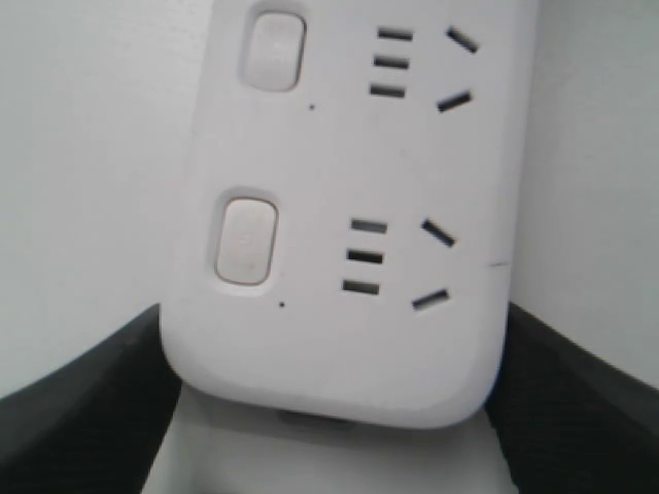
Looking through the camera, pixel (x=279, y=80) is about 0.11 metres away.
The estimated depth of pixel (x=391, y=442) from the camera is 0.12 metres.
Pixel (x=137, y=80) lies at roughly 0.14 metres from the camera.
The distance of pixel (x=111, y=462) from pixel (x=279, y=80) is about 0.08 metres.
